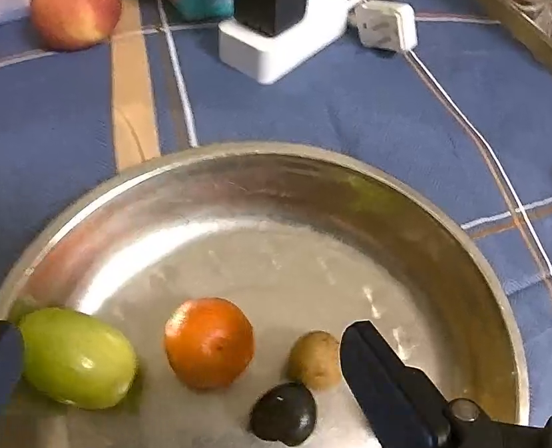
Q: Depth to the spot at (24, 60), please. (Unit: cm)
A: Estimated at 26.5 centimetres.
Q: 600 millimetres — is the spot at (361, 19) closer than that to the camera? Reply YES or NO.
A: YES
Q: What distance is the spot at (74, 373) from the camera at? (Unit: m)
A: About 0.130 metres.
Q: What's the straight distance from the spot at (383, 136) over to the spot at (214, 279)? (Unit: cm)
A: Around 14.3 centimetres.
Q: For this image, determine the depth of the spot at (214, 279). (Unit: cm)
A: 19.0 centimetres from the camera.
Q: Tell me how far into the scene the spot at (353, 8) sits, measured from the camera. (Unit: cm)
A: Maybe 30.4 centimetres.
